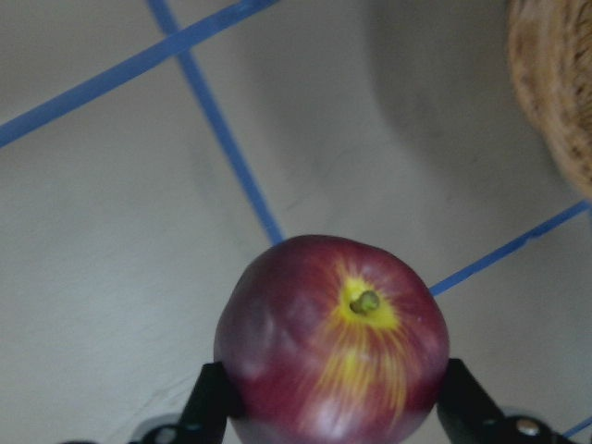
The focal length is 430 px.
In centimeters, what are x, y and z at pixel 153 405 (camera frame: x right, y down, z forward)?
(-10.5, 13.4, 31.3)

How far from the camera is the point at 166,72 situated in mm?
247

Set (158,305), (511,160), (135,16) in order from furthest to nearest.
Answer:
(511,160) > (158,305) > (135,16)

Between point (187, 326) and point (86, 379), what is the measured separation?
7.7 centimetres

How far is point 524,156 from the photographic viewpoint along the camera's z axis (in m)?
0.319

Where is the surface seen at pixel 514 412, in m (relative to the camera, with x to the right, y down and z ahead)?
(0.203, 0.178, 0.402)

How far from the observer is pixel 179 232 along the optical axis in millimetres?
278

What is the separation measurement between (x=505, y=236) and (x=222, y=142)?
0.754 feet

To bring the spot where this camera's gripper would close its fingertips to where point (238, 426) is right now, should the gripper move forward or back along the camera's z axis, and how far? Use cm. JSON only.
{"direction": "back", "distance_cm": 2.4}

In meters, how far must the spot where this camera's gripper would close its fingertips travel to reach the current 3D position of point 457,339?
0.237

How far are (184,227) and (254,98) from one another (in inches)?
3.65

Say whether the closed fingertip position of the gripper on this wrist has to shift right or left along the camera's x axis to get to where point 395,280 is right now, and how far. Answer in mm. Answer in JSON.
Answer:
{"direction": "right", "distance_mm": 20}

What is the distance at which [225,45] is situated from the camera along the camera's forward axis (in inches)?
9.84

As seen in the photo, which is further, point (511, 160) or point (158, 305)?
point (511, 160)

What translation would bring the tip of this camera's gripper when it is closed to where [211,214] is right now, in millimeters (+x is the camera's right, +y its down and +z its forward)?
(-68, -63, 119)

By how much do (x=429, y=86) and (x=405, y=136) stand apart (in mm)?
36

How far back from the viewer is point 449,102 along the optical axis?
0.958ft

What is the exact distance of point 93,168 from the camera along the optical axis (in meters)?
0.254

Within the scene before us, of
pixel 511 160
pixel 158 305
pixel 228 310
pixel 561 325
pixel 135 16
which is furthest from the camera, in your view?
pixel 561 325

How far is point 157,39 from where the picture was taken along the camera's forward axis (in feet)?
0.791

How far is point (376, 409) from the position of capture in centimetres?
12.0

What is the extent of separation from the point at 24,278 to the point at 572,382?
47.2 cm

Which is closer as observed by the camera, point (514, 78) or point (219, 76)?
point (219, 76)

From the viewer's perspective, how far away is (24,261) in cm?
26.2

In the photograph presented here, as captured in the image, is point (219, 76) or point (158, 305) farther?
point (158, 305)

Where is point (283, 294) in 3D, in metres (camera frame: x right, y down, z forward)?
(-0.004, 0.022, 0.129)

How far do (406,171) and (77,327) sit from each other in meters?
0.245
